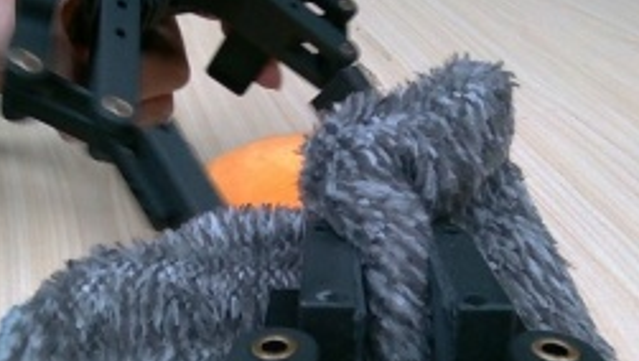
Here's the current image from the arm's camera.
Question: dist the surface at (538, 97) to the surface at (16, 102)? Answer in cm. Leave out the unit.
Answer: 33.4

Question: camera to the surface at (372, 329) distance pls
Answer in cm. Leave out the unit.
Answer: 7.9

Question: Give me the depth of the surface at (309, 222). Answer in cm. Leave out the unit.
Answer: 9.2

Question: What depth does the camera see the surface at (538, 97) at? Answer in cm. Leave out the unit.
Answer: 38.2

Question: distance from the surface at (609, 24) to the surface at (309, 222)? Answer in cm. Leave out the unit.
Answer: 48.4

